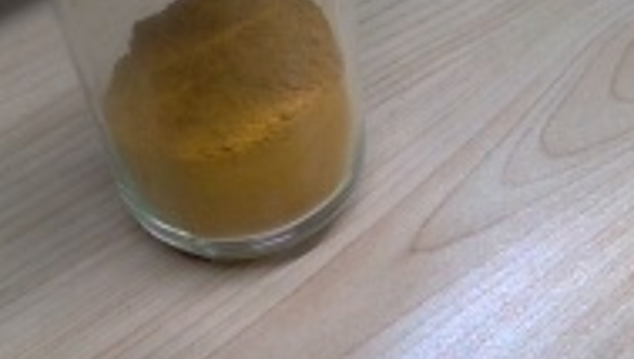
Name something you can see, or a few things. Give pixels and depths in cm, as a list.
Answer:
- jar (239, 88): 16.5 cm

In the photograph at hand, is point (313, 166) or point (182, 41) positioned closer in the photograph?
point (182, 41)

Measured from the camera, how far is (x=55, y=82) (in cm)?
28.7

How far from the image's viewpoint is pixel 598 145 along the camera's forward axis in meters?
0.229

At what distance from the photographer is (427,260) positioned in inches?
7.81

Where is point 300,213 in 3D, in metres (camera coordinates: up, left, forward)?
(-0.009, 0.005, 0.192)

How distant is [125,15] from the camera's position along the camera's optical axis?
15.1 centimetres

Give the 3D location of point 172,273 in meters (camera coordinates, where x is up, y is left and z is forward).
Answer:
(-0.027, 0.041, 0.201)

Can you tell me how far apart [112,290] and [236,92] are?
0.071m

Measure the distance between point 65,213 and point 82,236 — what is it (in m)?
0.014

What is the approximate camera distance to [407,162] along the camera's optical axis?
9.06 inches

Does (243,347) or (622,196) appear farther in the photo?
(622,196)

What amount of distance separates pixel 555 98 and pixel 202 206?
12.8cm

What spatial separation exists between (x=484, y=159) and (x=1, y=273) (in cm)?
14.9

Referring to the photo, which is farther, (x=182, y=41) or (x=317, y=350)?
(x=317, y=350)

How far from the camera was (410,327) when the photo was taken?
18.2cm

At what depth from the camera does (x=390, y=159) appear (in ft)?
0.761

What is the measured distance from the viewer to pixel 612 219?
205 mm
